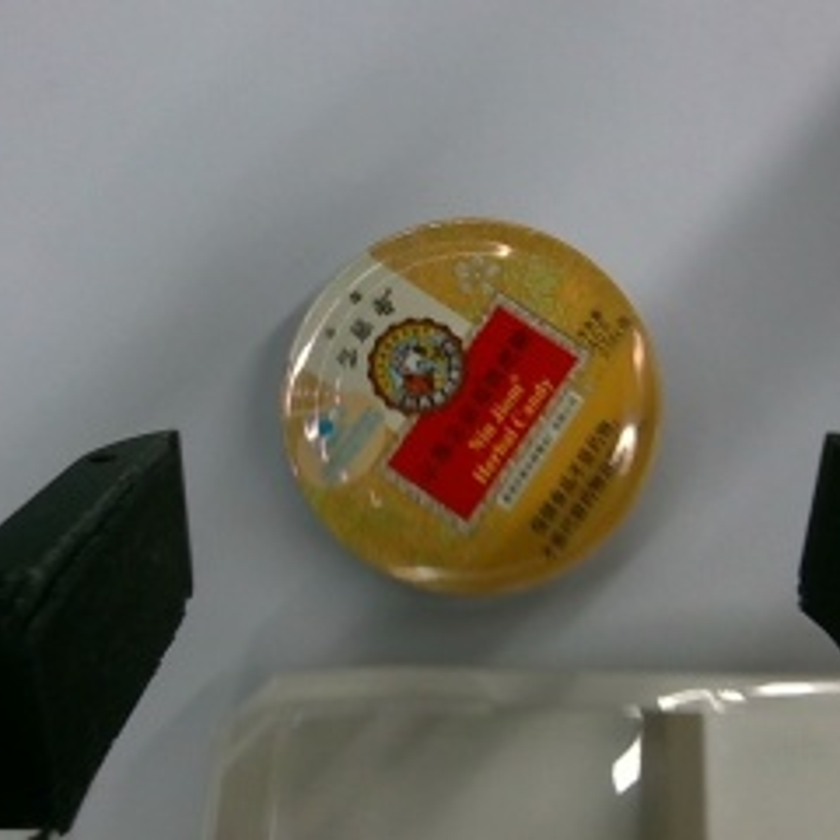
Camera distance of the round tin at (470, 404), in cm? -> 14.0 cm
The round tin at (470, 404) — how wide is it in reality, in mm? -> 70 mm
